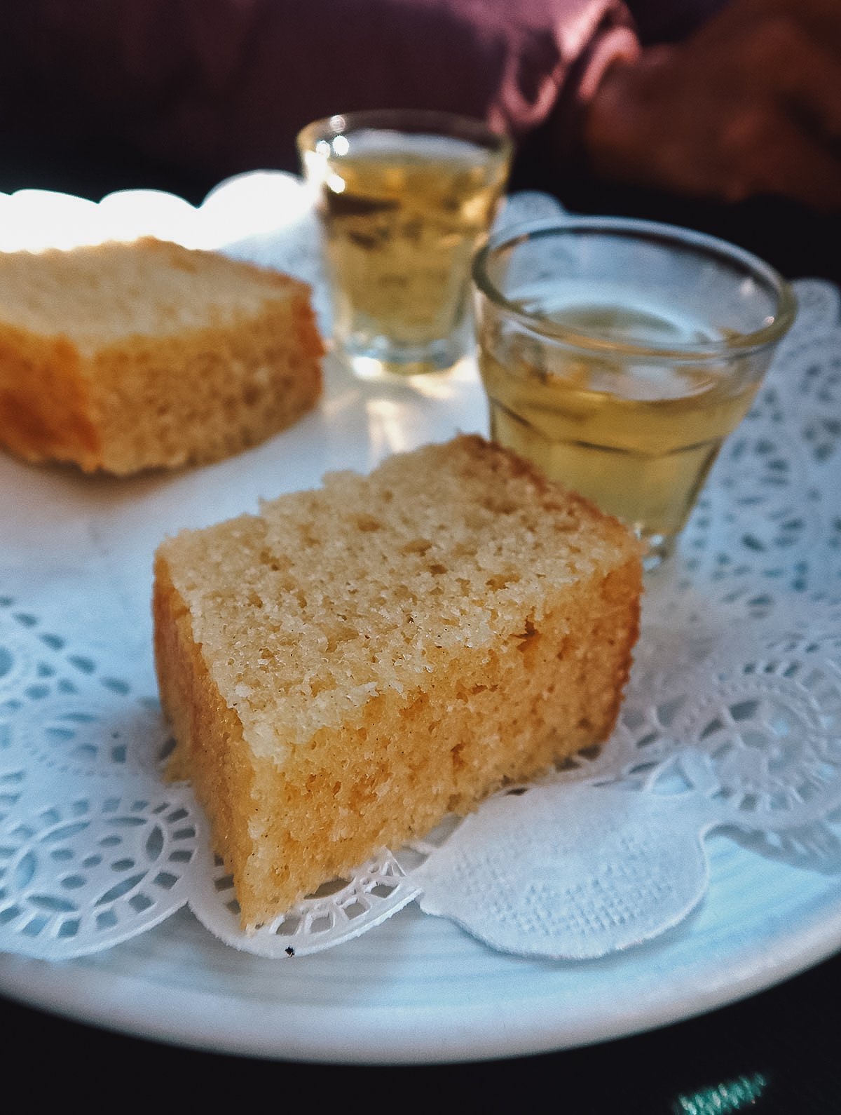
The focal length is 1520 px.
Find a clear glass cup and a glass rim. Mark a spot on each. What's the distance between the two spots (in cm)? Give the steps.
Clear glass cup: at (624, 358), depth: about 23.8 cm
Glass rim: at (645, 234), depth: about 28.2 cm
Offset in the image plane: about 3.0 cm
Depth offset = 28.2 - 23.8 = 4.4 cm
Distance = sqrt(offset in the image plane^2 + depth offset^2) = sqrt(3.0^2 + 4.4^2) = 5.3 cm
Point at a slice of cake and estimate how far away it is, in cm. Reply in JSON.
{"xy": [387, 657], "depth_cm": 20.0}
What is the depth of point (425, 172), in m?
0.303
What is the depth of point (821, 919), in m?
0.188
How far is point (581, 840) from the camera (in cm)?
20.2
